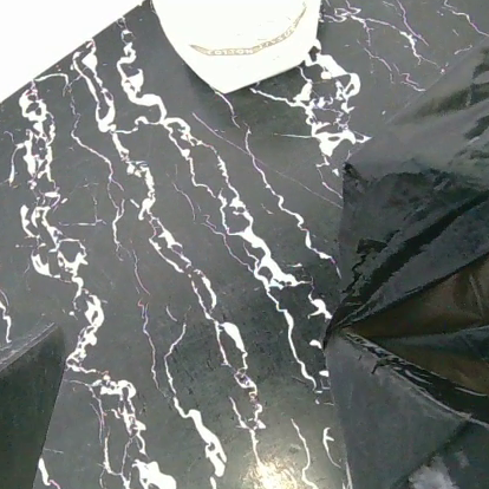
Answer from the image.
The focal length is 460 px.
> How much does the wrist need to advance for the fingertips to be even with the roll at (243, 25)? Use cm. Leave out the unit.
27.1
> Relative to the TCP, is the roll at (243, 25) off to the right? Return a boolean.
true
